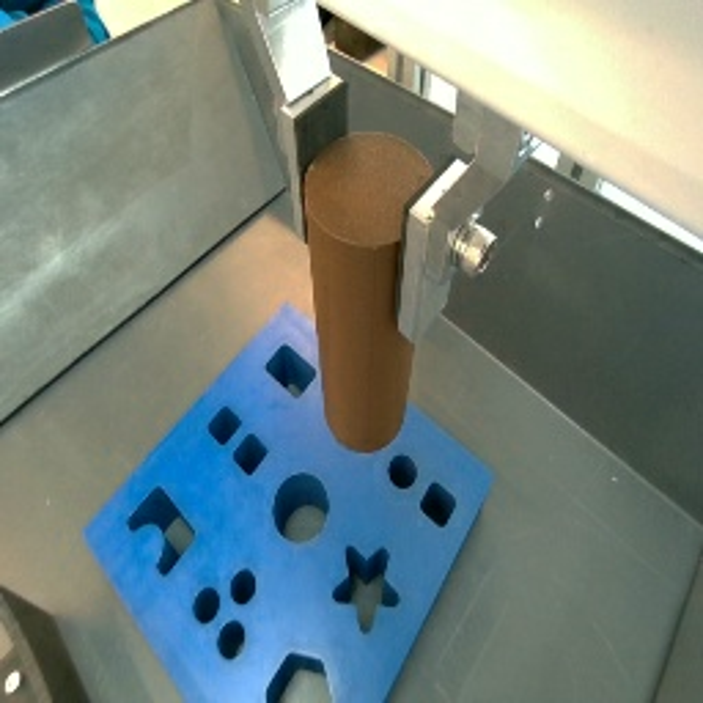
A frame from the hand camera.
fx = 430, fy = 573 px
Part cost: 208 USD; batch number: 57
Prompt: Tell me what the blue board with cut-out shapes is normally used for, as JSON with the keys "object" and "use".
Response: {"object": "blue board with cut-out shapes", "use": "fitting matching shaped pieces into its holes"}

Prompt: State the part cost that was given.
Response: 208 USD

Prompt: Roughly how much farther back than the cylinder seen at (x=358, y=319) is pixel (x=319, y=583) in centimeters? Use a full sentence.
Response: The front-to-back separation from the cylinder seen at (x=358, y=319) back to pixel (x=319, y=583) is 17 cm.

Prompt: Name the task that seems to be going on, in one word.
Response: Insertion

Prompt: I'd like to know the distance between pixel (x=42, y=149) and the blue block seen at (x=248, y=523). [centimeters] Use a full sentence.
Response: Measured point to point, pixel (x=42, y=149) and the blue block seen at (x=248, y=523) are 38 cm apart.

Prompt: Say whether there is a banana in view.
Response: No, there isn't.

